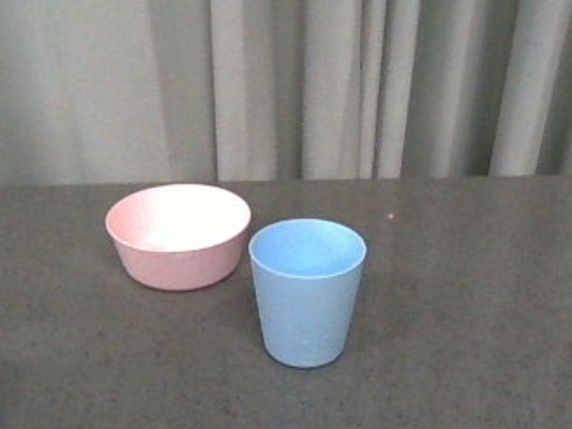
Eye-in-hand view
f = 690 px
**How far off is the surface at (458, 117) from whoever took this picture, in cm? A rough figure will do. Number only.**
74

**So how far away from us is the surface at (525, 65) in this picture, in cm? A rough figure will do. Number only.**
70

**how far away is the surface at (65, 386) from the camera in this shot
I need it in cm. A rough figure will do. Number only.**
44

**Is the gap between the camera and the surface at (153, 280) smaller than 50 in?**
Yes

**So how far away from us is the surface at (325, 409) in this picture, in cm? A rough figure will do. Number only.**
43

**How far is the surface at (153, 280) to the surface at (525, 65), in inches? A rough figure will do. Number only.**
17

